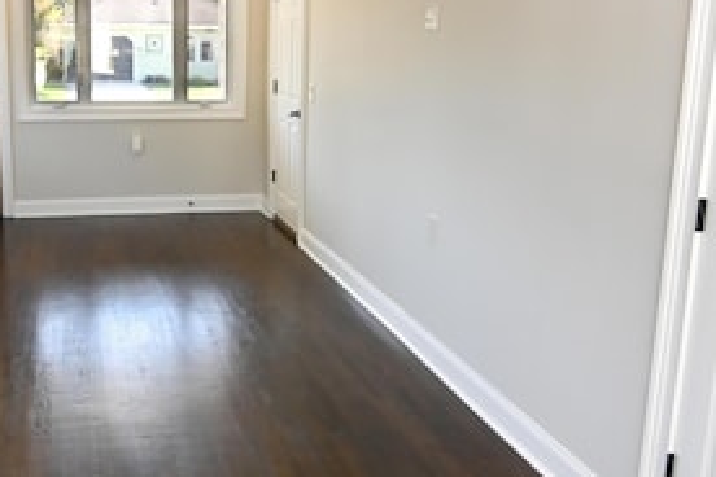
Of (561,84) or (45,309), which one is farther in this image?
(45,309)

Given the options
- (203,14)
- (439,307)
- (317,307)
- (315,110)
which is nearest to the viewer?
(439,307)

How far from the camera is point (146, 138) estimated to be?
21.0 feet

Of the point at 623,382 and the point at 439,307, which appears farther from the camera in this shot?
the point at 439,307

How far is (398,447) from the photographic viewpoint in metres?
3.12

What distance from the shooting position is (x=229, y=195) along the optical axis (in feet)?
22.1

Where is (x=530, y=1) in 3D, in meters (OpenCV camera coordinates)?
(0.60, -0.85, 2.89)

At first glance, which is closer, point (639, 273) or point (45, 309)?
point (639, 273)

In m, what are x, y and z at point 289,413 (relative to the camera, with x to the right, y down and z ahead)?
(-0.30, 0.70, 3.29)

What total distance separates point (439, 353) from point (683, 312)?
154cm

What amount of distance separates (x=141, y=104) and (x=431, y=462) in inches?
171

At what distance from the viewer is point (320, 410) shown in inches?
132

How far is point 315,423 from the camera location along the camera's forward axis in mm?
3230

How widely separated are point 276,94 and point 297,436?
3762 mm

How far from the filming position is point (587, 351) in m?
2.75

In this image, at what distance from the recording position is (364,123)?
4.52 metres

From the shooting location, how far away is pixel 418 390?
11.8ft

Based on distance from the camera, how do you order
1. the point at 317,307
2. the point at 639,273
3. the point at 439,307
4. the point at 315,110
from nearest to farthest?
1. the point at 639,273
2. the point at 439,307
3. the point at 317,307
4. the point at 315,110

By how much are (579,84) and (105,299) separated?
2.93m

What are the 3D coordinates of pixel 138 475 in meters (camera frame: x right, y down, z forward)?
(-0.77, 0.82, 2.75)

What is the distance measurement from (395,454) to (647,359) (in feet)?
3.28

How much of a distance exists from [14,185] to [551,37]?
15.8 feet

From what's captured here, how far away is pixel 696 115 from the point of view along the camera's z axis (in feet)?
7.32
